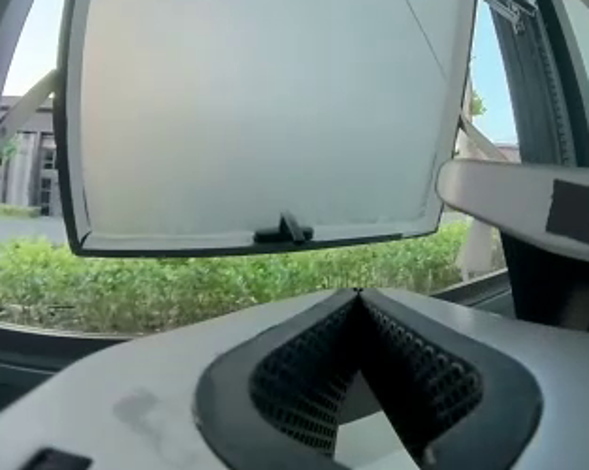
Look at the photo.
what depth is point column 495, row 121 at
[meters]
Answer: Roughly 0.478 meters
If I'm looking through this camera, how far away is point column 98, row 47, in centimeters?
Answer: Roughly 36.5 centimeters
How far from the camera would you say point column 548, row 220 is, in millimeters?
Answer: Roughly 75 millimeters
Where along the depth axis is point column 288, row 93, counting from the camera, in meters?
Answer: Roughly 0.478 meters
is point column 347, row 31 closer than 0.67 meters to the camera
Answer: Yes
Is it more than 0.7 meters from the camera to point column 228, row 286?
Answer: Yes
